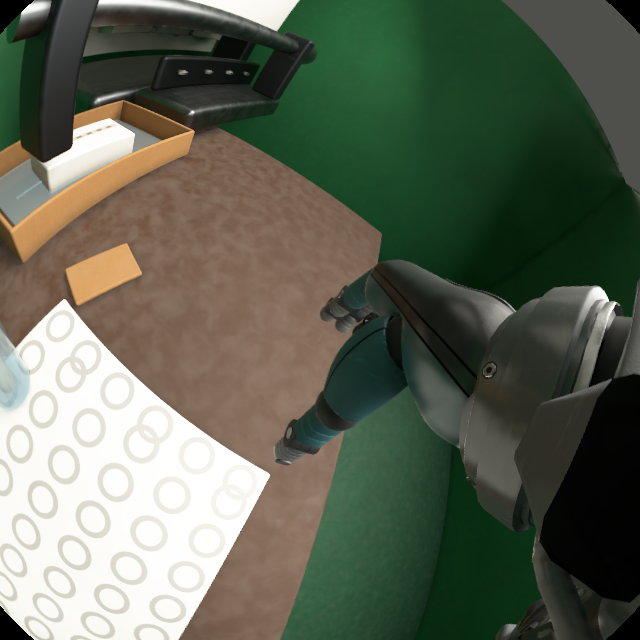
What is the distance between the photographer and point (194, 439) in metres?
0.366

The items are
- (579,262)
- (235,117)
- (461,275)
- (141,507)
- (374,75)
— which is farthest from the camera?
(461,275)

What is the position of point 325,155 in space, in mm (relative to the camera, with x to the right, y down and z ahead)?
(46, -1390, 1883)

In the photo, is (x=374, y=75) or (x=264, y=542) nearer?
(x=264, y=542)

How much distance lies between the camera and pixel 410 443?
1568 mm

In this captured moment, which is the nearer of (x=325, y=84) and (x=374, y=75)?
(x=374, y=75)

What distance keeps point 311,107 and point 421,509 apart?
121.89 inches

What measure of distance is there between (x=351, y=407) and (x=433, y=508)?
2005 millimetres

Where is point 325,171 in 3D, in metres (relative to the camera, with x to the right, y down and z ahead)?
(0.048, -1.289, 1.993)

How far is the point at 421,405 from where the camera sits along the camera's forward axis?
0.071m

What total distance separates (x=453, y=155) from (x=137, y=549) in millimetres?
2535

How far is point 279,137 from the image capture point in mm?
1833

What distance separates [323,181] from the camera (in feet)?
6.786

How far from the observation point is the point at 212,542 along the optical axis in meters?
0.285

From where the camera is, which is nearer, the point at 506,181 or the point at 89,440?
the point at 89,440

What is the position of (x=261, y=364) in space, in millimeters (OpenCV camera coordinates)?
(-119, 91, 514)

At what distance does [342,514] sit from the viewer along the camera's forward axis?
3.573 ft

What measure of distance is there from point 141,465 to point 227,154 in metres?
1.016

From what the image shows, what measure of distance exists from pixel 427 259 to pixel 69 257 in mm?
2600

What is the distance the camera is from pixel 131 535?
8.70 inches

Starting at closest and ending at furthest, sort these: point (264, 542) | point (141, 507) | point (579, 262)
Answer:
point (141, 507) → point (264, 542) → point (579, 262)

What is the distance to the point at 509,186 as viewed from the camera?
5.129 ft

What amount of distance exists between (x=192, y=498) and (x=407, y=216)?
93.65 inches
